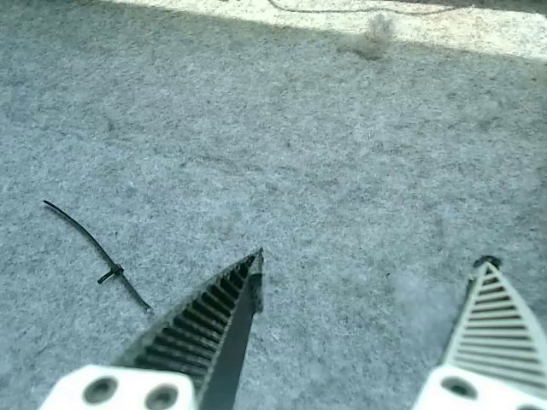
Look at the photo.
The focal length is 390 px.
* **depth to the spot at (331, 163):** 23 cm
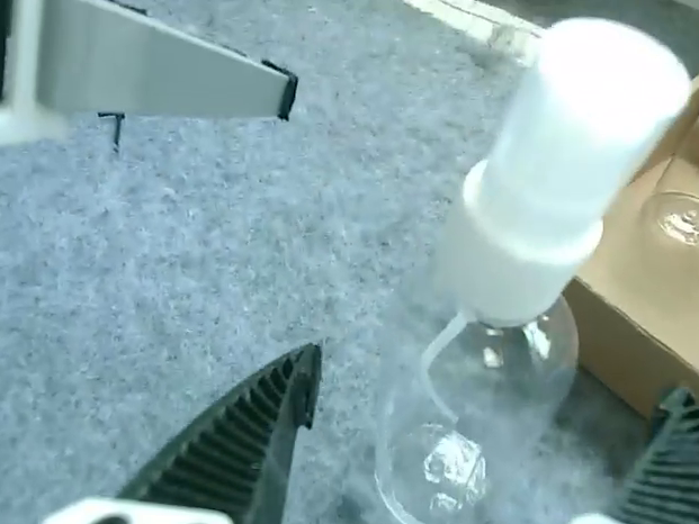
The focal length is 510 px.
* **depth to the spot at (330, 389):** 19 cm
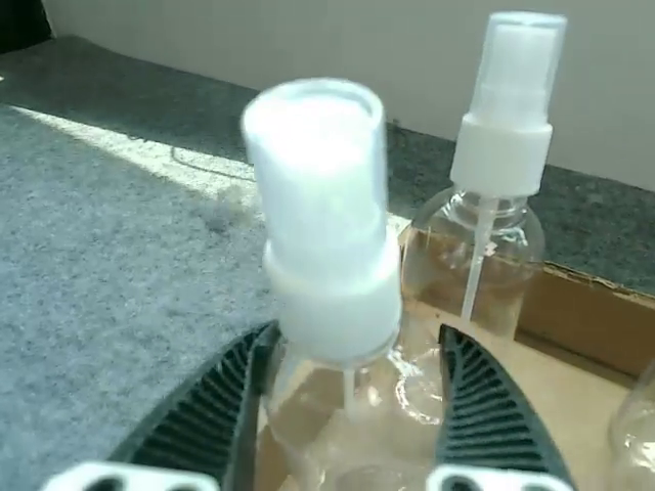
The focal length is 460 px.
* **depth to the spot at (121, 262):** 26 cm
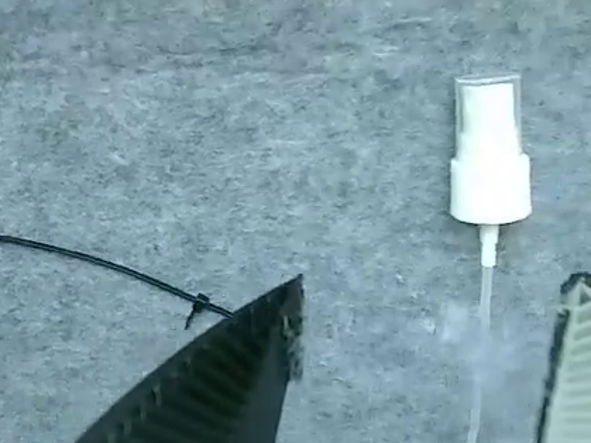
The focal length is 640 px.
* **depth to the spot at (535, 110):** 18 cm
